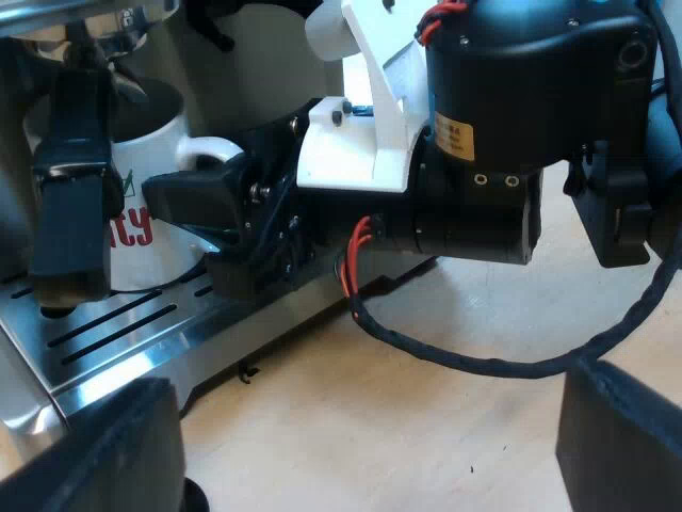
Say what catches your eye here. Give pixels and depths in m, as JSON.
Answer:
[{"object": "drip tray", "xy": [117, 320], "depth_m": 0.356}, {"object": "table", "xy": [448, 426], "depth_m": 0.384}]

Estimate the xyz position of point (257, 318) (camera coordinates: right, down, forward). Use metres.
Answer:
(-0.054, 0.027, 0.376)

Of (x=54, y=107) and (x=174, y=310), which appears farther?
(x=174, y=310)

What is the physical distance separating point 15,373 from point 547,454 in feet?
0.95

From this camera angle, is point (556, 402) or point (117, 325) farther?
point (556, 402)

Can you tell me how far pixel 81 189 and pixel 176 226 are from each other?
0.470 ft

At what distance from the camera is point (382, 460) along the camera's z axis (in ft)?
1.20

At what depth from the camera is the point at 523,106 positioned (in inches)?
8.63

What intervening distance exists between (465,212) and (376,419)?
165 mm

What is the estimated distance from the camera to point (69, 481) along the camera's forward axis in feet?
0.27

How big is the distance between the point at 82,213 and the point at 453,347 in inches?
11.16

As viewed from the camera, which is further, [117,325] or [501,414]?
[501,414]

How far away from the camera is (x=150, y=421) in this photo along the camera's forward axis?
0.337ft

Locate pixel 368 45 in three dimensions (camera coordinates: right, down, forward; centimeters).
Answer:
(0.7, -8.7, 24.9)

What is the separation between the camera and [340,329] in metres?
0.44

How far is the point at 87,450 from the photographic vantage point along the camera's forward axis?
88 millimetres

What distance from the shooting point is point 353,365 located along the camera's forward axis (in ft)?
1.36

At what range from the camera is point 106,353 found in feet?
1.11
